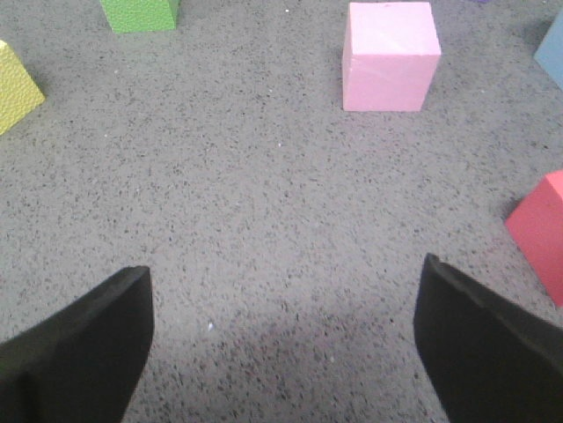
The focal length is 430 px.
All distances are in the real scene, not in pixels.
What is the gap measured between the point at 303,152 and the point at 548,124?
0.196 m

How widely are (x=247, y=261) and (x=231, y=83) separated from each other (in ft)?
0.558

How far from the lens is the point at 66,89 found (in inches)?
15.04

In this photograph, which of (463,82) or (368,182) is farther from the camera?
(463,82)

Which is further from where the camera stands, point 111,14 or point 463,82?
point 111,14

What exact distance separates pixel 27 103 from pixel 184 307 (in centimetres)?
22.8

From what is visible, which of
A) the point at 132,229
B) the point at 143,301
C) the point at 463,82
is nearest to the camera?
the point at 143,301

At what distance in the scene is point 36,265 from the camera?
0.293 metres

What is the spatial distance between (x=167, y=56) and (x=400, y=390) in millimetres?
332

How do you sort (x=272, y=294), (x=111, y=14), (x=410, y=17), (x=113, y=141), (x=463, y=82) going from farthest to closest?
(x=111, y=14) > (x=463, y=82) > (x=113, y=141) > (x=410, y=17) > (x=272, y=294)

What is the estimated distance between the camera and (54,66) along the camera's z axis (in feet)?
1.308

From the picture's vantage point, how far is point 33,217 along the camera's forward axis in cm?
31.3

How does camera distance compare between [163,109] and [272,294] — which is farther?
[163,109]

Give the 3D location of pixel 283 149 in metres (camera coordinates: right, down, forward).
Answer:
(0.001, -0.033, 0.339)

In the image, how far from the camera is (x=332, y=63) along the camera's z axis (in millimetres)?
390

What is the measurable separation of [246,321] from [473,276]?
0.148 meters

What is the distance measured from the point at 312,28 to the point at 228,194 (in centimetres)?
19.9

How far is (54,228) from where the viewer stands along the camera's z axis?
30.8 centimetres

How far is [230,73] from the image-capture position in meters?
0.387

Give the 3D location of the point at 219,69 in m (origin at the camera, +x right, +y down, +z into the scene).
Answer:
(-0.057, -0.111, 0.391)

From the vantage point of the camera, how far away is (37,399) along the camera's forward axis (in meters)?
0.065

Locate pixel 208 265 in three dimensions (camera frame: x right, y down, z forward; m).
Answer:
(-0.049, 0.049, 0.289)

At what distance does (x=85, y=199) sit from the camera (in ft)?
1.049
